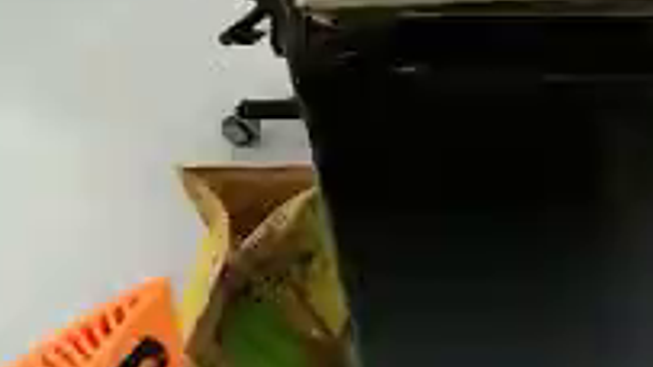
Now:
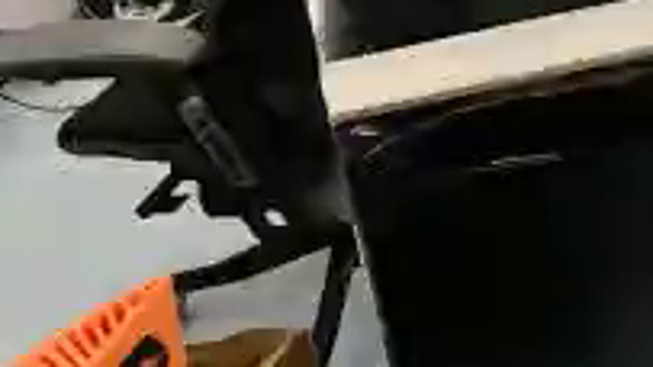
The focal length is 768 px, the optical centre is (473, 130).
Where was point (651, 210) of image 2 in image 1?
[587, 139]
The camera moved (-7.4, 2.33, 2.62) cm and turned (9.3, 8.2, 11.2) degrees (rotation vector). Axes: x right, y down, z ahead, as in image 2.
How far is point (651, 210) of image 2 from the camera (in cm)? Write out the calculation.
Match in image 1: (587, 139)
Lens distortion: small
With the camera's turn undone = (587, 139) rotated by (-9.3, -8.2, -11.2) degrees = (489, 252)
Shift in x = 489 - 651 = -162 px
Pixels from centre = 489 - 473 = 16 px
Depth = (focal length × move right - pixels from centre × move ahead) / shift = (768 × (-7.4) - 16 × 2.62) / (-162) = (-5683.2 - 41.92) / (-162) = -5725.12 / (-162) = 35.3 cm
